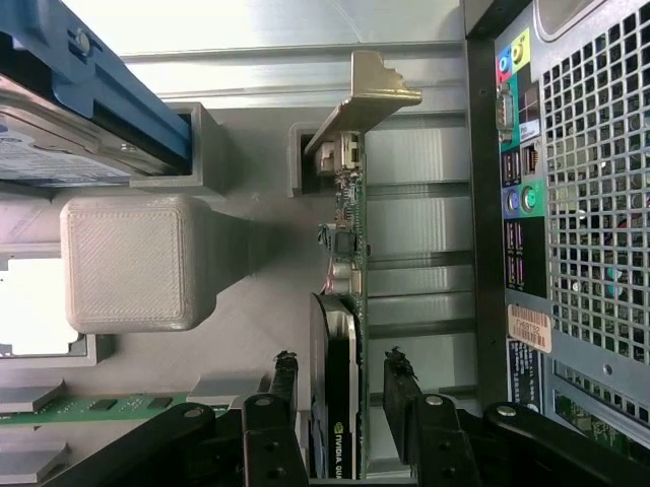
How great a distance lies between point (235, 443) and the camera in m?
0.10

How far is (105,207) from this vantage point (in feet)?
0.26

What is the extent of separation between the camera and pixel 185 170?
180mm

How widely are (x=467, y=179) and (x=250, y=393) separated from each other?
166 millimetres

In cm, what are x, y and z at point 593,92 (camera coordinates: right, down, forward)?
(9.6, -5.5, 14.1)

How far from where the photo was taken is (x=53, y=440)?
219 millimetres

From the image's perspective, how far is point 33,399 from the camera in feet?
0.65

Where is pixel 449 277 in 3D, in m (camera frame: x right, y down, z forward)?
(0.072, 0.017, 0.230)

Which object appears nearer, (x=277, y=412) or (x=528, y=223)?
(x=277, y=412)

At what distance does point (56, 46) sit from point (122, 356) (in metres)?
0.18

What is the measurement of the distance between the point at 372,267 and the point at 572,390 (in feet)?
0.38

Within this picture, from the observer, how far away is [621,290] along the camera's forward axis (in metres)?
0.13

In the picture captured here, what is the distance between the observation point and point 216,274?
0.323 feet

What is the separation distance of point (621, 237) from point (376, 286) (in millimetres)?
122

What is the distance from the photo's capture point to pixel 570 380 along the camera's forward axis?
0.19 metres

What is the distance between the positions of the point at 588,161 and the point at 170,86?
0.679 ft

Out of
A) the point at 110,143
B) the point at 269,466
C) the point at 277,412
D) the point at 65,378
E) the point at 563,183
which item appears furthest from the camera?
the point at 65,378

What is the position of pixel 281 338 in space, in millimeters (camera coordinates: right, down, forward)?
(-24, 51, 224)

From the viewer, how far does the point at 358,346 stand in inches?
5.78

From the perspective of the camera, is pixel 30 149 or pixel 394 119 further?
pixel 394 119

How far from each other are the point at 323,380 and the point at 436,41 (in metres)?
0.19

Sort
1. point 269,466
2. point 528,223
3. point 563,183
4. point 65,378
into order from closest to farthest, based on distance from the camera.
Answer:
1. point 269,466
2. point 563,183
3. point 528,223
4. point 65,378

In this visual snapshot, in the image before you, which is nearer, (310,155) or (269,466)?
(269,466)
